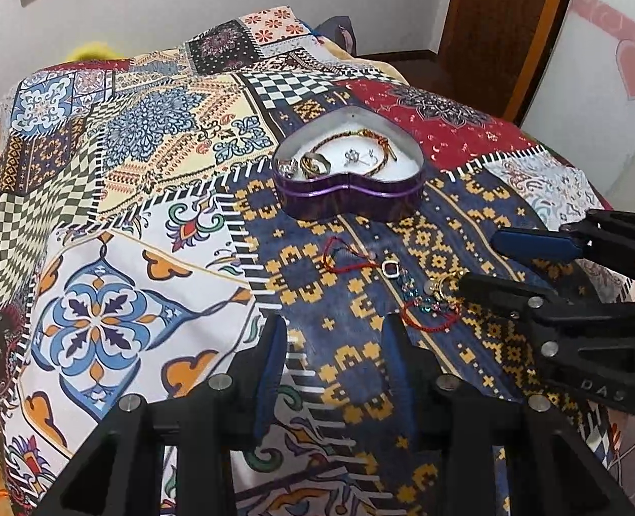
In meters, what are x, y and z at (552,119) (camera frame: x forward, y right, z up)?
(0.827, 0.872, 0.513)

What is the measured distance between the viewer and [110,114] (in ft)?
1.178

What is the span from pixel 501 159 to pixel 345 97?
0.163 m

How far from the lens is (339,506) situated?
3.61 inches

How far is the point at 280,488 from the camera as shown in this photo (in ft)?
0.319

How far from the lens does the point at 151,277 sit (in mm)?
182

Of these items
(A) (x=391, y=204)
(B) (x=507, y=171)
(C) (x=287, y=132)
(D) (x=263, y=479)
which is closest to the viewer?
(D) (x=263, y=479)

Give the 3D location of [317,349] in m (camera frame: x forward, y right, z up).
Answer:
(0.154, 0.000, -0.047)

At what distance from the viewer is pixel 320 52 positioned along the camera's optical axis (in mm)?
555

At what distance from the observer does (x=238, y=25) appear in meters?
0.563

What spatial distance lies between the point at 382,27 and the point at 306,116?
69.89 inches

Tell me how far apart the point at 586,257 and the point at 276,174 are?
196 millimetres

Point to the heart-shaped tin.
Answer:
(349, 171)

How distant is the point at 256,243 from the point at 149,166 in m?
0.135

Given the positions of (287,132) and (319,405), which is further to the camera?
(287,132)

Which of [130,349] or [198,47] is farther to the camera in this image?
[198,47]

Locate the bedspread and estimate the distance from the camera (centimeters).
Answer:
[132,233], 20.1 centimeters

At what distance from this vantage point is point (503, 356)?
13.9 centimetres

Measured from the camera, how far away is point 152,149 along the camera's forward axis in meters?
0.247
